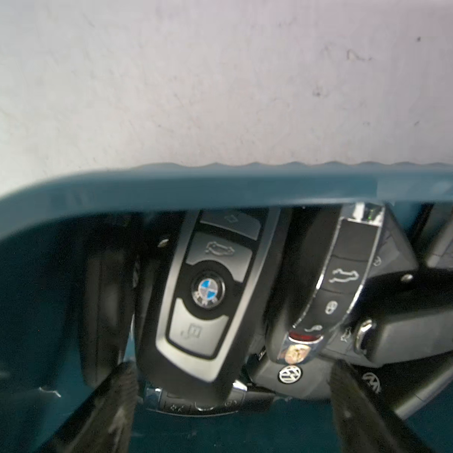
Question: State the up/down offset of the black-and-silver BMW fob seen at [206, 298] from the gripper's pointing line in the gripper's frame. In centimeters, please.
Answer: up: 3.4 cm

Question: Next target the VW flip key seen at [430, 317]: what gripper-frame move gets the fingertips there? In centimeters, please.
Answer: right: 8.7 cm; up: 0.7 cm; forward: 1.7 cm

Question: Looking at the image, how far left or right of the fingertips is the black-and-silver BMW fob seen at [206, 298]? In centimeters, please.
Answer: left: 0.5 cm

